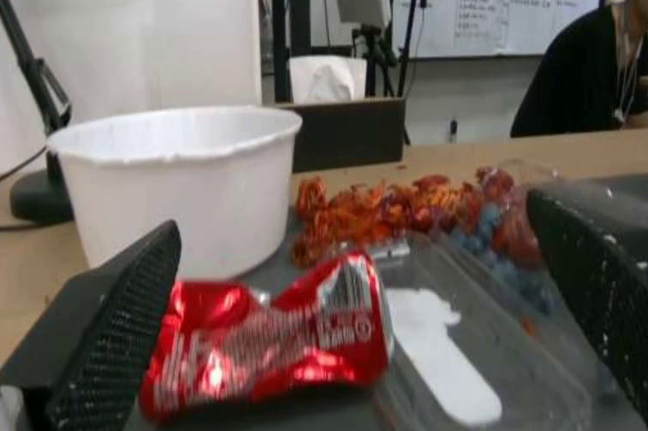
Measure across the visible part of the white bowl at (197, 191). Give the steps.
True span ≈ 18.6 cm
Opposite edges: (68, 191), (289, 191)
Span in the image = 289 - 68 = 221 px
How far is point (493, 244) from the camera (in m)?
0.38
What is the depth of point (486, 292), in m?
0.32
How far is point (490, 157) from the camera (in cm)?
70.4
